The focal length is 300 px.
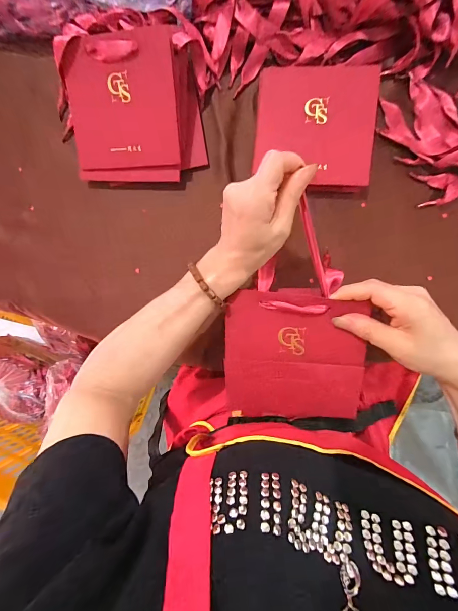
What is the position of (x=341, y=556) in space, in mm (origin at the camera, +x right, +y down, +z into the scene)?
(65, 145, 171)

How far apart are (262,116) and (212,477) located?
397 millimetres

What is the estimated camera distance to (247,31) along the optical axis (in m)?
0.377

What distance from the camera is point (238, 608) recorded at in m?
0.135

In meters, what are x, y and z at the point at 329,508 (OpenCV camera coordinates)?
(0.063, 0.126, 0.184)

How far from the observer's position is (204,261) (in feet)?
0.974

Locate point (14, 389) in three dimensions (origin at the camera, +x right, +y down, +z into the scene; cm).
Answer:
(-54.1, 21.3, 74.8)

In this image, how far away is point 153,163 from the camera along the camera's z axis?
0.391 meters

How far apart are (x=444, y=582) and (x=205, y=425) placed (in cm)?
27.2

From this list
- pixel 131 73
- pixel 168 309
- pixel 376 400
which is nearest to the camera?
pixel 168 309

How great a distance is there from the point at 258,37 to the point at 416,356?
424 millimetres

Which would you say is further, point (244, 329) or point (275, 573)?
point (244, 329)

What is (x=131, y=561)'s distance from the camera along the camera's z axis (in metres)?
0.160

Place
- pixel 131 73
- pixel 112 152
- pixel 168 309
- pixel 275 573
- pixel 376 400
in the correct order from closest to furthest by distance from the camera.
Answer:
pixel 275 573 < pixel 168 309 < pixel 131 73 < pixel 112 152 < pixel 376 400

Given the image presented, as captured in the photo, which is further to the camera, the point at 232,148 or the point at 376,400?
the point at 376,400

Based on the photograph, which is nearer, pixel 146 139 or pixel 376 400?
pixel 146 139

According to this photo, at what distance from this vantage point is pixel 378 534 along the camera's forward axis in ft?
0.594

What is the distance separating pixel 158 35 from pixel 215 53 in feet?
0.274

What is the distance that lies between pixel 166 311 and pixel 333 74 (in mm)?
351

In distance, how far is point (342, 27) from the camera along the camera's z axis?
0.383 meters

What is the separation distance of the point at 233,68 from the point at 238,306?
33.8 centimetres

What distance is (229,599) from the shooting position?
13.7cm

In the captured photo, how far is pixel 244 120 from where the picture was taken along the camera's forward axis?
402 mm
